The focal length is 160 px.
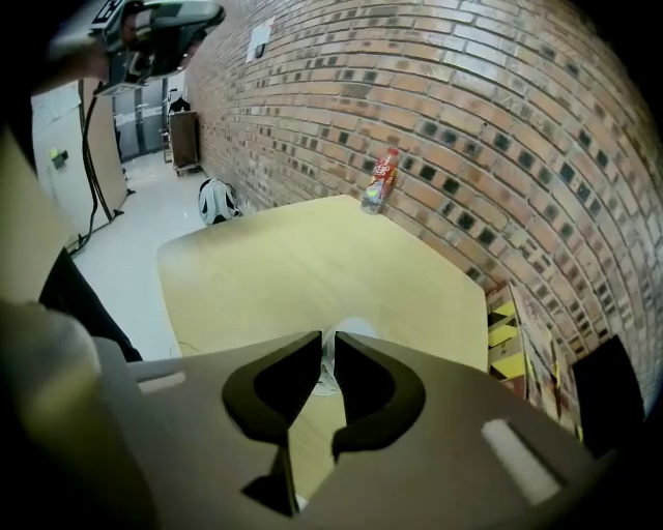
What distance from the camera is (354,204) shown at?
20.04 inches

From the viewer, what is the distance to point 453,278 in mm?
356

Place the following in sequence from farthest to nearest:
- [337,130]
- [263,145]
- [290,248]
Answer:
[263,145] > [337,130] > [290,248]

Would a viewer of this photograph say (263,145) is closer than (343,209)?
No

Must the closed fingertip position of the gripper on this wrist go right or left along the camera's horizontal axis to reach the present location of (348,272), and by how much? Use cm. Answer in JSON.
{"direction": "right", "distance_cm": 3.7}

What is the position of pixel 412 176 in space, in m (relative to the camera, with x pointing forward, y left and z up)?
(0.395, -0.237, 0.245)

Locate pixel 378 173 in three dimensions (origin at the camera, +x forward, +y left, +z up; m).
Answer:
(0.398, -0.132, 0.246)

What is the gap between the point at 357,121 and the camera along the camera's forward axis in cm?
40.9

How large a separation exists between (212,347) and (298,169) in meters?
0.743

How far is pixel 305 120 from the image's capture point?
519 millimetres

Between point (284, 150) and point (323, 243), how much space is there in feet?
2.169

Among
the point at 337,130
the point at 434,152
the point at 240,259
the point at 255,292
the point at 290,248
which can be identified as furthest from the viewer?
the point at 337,130

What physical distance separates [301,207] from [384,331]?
1.150 ft

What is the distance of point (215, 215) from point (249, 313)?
4.712 ft

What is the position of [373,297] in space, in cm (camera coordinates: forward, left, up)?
(25.1, -6.9, -6.3)

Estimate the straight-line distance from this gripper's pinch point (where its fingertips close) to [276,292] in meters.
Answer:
0.129

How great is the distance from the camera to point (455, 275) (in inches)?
14.52

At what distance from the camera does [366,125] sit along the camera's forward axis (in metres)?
0.401

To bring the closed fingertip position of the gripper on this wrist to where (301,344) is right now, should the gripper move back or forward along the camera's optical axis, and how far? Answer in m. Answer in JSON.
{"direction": "back", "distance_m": 0.023}

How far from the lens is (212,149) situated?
52.27 inches

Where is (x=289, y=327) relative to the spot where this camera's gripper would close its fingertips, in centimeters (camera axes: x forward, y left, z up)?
(7.6, 4.6, -3.2)

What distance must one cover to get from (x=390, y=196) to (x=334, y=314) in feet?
1.388

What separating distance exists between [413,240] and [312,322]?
392 millimetres

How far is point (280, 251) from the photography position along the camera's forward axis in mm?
272

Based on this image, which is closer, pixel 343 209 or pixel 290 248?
pixel 290 248

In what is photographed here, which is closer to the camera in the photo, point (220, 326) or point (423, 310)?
point (220, 326)

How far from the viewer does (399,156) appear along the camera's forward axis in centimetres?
39.2
